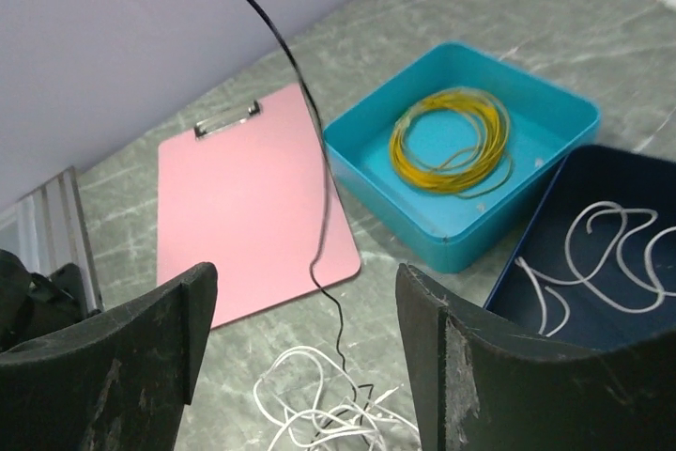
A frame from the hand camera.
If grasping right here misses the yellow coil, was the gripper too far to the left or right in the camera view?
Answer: left
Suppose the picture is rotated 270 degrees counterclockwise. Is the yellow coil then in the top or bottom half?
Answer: bottom
